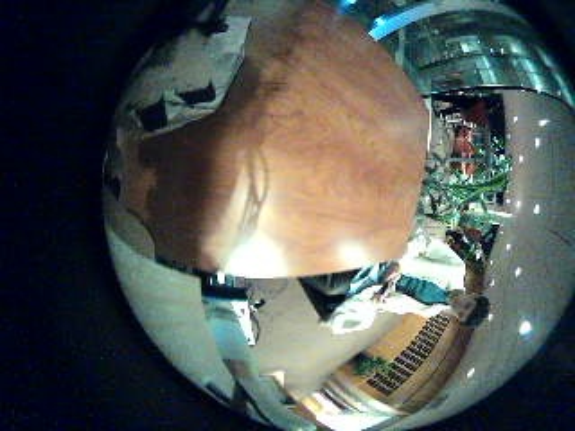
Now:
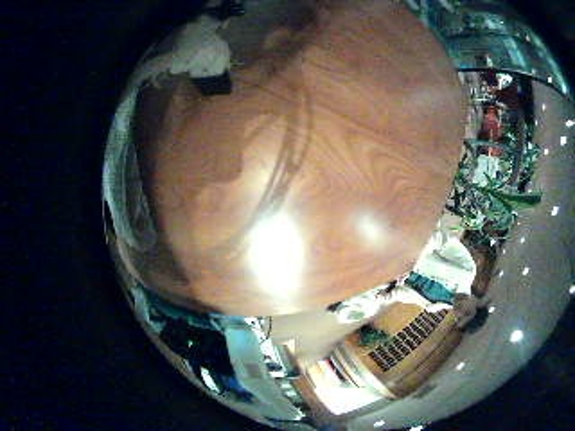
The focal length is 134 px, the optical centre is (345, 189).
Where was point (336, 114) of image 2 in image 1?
[344, 105]
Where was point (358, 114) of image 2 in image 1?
[354, 108]
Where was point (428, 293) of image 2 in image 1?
[422, 296]
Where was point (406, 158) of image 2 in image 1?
[383, 141]
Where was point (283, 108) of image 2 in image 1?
[319, 95]
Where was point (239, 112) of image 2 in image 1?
[298, 90]
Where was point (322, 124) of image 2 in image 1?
[337, 108]
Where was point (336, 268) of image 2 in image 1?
[340, 218]
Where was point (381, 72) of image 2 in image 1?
[366, 89]
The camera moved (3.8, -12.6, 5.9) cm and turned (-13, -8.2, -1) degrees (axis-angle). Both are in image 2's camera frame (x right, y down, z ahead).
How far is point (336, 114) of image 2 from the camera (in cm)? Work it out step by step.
In image 1: (344, 105)
Lens distortion: too large to triangulate
Estimated depth ≈ 12.0 cm
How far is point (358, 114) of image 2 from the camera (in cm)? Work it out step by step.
In image 1: (354, 108)
Lens distortion: too large to triangulate
Estimated depth ≈ 13.0 cm
